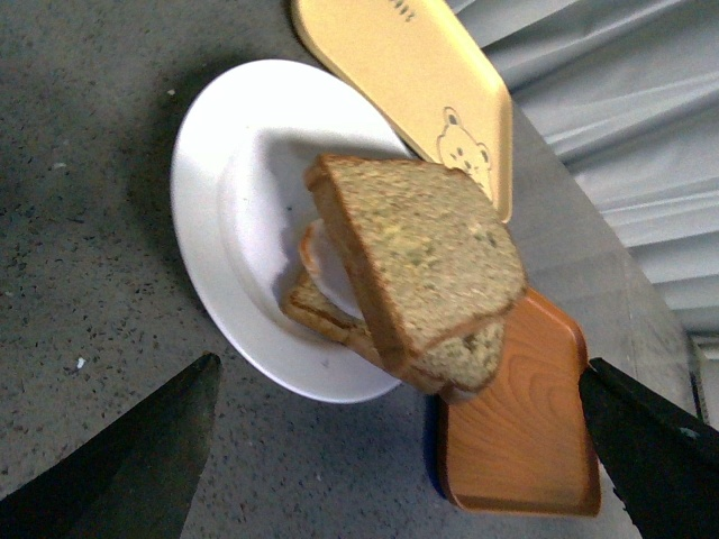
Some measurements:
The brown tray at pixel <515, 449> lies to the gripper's right.
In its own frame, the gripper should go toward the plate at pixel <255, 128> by 65 mm left and 17 mm up.
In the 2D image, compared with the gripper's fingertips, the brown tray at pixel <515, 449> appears lower.
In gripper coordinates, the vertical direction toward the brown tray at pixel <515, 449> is down.
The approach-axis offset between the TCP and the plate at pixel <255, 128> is 175 mm.
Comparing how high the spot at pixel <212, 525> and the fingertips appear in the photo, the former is lower.
